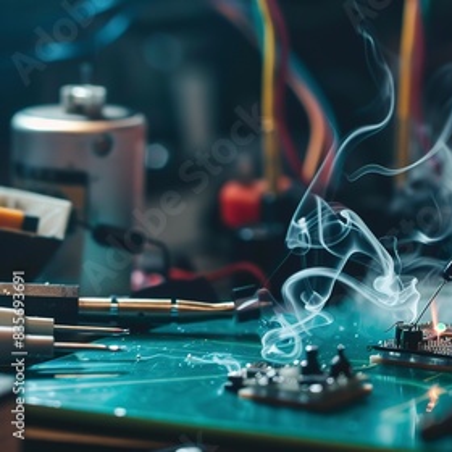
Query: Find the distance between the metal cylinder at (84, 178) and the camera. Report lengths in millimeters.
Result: 611 mm
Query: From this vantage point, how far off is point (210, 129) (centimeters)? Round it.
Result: 85 cm
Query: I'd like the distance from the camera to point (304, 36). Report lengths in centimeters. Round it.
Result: 79 cm
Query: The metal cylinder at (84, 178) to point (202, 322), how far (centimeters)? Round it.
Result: 10 cm
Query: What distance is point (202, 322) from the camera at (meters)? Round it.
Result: 0.54 m
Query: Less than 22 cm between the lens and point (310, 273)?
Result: no
